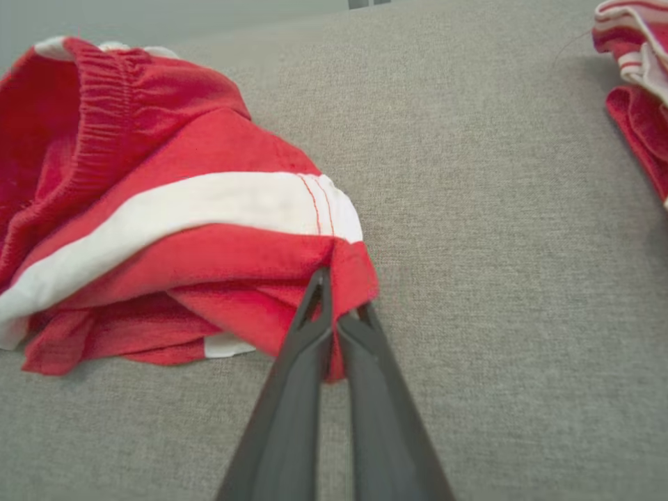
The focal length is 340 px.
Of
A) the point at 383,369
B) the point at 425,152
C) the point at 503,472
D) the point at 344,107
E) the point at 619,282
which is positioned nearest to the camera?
the point at 383,369

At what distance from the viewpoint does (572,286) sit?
14.2 centimetres

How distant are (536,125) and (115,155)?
0.211 metres

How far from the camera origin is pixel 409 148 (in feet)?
0.644

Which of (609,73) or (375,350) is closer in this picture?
(375,350)

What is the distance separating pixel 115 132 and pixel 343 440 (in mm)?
151

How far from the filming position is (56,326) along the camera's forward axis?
146mm

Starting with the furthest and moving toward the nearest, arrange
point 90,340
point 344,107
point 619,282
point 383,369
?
point 344,107, point 90,340, point 619,282, point 383,369

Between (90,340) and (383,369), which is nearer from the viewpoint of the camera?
(383,369)

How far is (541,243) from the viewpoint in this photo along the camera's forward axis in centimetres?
15.3

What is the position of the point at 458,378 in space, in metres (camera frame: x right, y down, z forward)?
(0.048, 0.049, 0.133)

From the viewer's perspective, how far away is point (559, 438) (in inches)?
4.69

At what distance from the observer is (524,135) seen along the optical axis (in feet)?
0.617

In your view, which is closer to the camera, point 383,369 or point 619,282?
point 383,369

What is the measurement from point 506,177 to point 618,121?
6.7 centimetres

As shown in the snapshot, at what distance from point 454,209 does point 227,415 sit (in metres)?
0.140

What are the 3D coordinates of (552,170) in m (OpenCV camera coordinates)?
(0.109, -0.040, 0.173)

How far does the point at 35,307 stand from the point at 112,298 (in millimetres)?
34

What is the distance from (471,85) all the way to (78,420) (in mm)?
287

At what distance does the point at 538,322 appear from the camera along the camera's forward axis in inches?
5.41

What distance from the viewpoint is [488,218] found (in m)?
0.164

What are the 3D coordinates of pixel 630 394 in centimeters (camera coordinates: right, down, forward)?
(10.5, 5.1, 12.1)

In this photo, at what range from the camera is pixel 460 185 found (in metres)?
0.177
